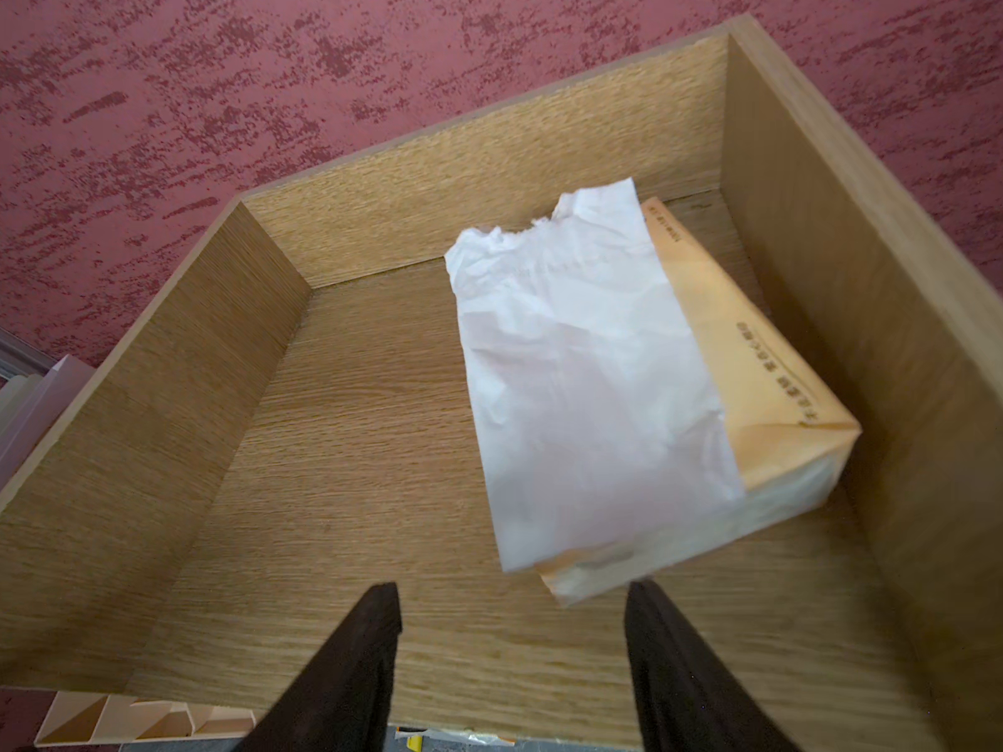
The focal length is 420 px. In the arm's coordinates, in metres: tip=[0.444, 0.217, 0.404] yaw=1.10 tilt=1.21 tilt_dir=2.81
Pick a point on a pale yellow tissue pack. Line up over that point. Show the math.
Pale yellow tissue pack: at (791, 429)
Where the gripper would land: (578, 664)
Gap right in the picture ≈ 0.075 m
Gap up in the picture ≈ 0.040 m
Picture right, in the arm's axes = (cos(yaw), sin(yaw)) = (cos(1.10), sin(1.10)) = (0.454, 0.891)
Picture up, in the arm's axes = (-sin(yaw), cos(yaw)) = (-0.891, 0.454)
Move = gap right * picture right + gap up * picture up = 0.075 * (0.454, 0.891) + 0.040 * (-0.891, 0.454) = (-0.002, 0.085) m
New position = tip + move = (0.444, 0.217) + (-0.002, 0.085) = (0.442, 0.302) m
Distance to move = sqrt((-0.002)^2 + 0.085^2) = 0.085 m
Lined up before the move (within 0.02 m)? 0.085 >= 0.02, so no
